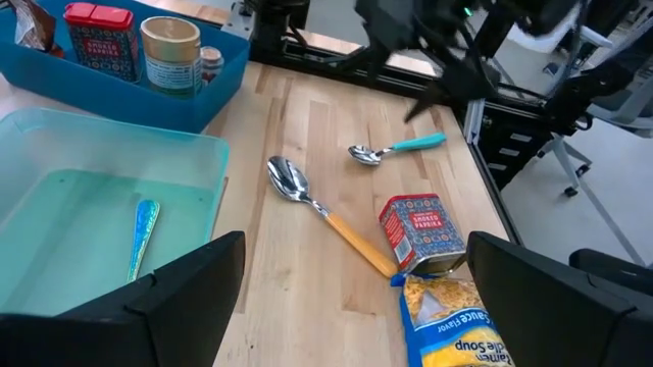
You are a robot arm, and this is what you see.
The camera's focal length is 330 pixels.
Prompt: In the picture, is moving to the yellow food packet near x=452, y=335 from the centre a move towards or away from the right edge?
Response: towards

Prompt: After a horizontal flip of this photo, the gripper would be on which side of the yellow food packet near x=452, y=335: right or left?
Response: right

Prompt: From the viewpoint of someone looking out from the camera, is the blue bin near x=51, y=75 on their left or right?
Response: left

